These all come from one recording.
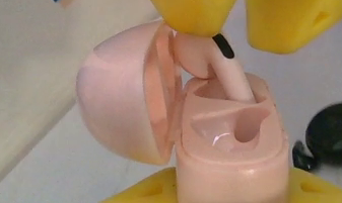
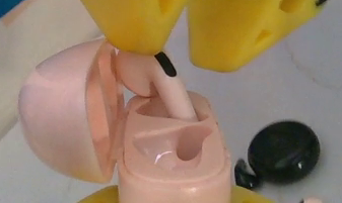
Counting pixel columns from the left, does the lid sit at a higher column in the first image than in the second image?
Yes
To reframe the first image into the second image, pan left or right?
Right
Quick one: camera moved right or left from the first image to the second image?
Right
